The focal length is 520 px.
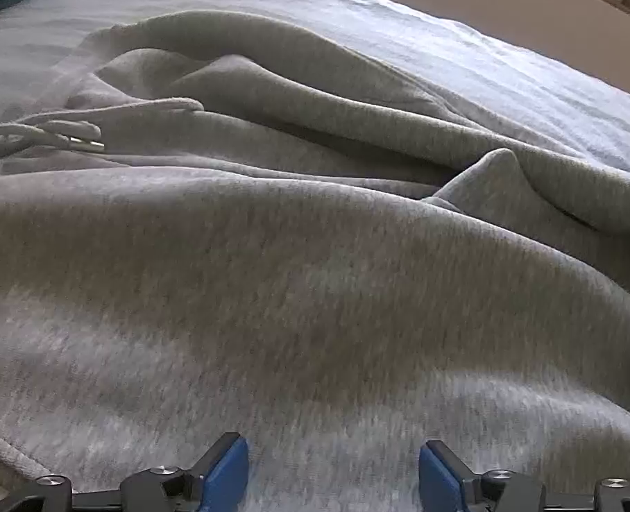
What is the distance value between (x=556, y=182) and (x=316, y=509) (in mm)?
196

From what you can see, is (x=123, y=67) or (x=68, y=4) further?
(x=68, y=4)

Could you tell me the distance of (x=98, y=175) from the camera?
20.2 centimetres

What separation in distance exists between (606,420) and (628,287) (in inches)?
3.93

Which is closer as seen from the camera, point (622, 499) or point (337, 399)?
point (622, 499)

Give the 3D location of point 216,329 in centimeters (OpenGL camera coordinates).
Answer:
(-3.3, -2.5, -17.4)

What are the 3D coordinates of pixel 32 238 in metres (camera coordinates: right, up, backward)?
(-0.107, 0.010, -0.177)

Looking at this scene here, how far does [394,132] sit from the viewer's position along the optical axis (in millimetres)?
272

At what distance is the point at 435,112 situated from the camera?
0.315m

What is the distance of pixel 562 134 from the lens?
45.2 cm

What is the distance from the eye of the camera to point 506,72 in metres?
0.585

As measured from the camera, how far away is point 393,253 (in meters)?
0.195

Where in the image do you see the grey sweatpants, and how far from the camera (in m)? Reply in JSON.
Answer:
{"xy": [304, 288], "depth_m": 0.185}

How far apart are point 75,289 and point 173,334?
0.041m

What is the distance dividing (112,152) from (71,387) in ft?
0.455

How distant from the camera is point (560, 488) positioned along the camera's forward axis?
140mm

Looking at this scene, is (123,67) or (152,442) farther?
(123,67)

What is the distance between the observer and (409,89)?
322mm

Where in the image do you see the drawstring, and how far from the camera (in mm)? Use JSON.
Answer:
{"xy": [41, 139], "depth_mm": 238}
